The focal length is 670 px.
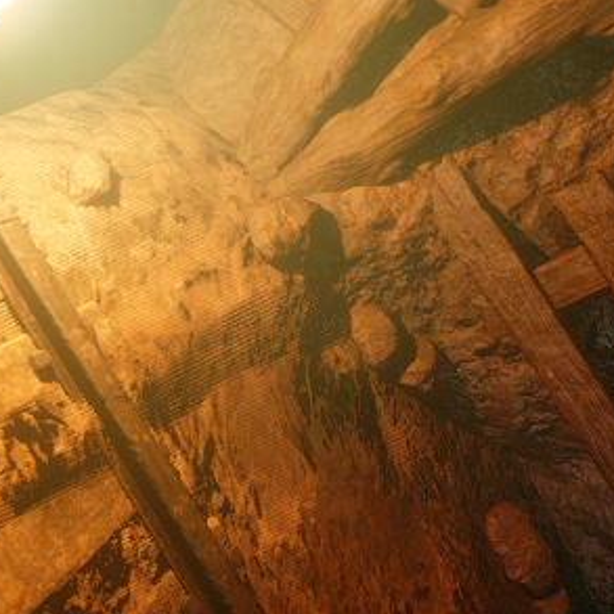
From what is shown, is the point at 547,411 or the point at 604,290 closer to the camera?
the point at 604,290

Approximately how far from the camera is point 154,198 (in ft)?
9.14

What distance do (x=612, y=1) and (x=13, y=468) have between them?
8.68ft

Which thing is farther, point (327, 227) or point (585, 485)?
point (585, 485)

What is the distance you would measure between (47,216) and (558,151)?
2368mm

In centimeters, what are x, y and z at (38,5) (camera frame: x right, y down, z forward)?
(-159, -180, 375)

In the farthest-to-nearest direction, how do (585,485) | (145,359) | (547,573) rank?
(585,485) → (547,573) → (145,359)

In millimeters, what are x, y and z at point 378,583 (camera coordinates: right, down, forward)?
(285, 1084, 2887)

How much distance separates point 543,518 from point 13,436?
11.7 feet

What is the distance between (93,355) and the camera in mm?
2090

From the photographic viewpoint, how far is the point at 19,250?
6.69 feet

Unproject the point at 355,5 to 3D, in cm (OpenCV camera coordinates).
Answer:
(22, -137, 286)

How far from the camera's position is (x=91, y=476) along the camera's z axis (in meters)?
2.03

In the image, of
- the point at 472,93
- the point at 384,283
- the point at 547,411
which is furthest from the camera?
the point at 547,411

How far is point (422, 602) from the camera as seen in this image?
304 cm

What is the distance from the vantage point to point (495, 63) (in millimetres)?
2713

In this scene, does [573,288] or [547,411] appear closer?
[573,288]

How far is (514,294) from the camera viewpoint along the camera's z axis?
334 centimetres

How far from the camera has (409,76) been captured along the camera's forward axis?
284cm

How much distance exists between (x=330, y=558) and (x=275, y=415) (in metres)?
0.57

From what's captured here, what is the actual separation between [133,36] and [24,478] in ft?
9.59

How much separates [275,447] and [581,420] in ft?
5.37

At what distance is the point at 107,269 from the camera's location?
2.44 meters
